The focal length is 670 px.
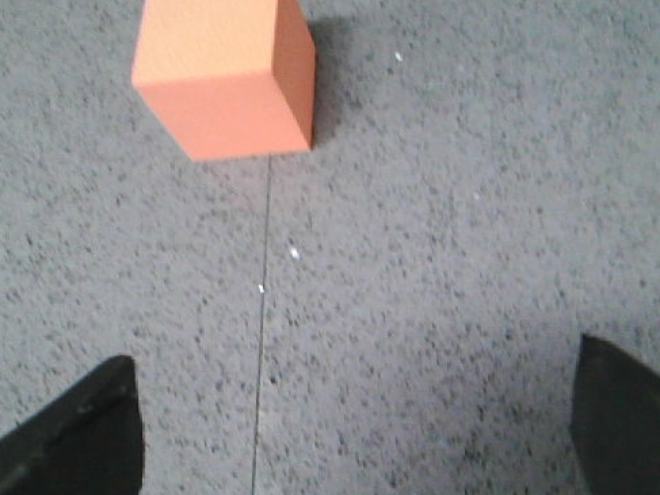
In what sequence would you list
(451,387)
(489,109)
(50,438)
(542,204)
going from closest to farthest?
(50,438) < (451,387) < (542,204) < (489,109)

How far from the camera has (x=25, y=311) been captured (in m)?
0.313

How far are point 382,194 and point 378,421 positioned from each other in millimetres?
98

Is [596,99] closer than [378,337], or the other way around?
[378,337]

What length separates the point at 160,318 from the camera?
0.298 meters

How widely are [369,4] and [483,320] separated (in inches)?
7.01

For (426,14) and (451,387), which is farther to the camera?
(426,14)

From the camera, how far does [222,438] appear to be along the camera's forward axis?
0.891 ft

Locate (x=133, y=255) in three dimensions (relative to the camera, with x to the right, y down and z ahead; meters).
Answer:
(-0.091, 0.004, 0.313)

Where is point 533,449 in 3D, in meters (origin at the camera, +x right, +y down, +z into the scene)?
(0.074, 0.073, 0.247)

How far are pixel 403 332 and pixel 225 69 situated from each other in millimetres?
128

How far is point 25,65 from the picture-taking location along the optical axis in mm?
376

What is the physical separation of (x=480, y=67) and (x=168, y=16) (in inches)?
5.70

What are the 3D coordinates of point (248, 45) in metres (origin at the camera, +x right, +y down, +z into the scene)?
(-0.033, -0.082, 0.270)

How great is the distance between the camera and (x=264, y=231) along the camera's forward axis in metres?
0.304

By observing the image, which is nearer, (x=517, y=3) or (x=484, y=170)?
(x=484, y=170)

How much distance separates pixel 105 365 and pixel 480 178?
21.4 cm

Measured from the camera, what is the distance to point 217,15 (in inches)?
11.01

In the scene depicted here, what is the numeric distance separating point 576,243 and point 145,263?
0.189m

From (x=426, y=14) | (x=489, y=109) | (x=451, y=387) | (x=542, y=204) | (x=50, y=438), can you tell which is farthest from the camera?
(x=426, y=14)

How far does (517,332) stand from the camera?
0.263m

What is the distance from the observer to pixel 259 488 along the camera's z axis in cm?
26.2

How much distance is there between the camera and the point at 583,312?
0.855ft
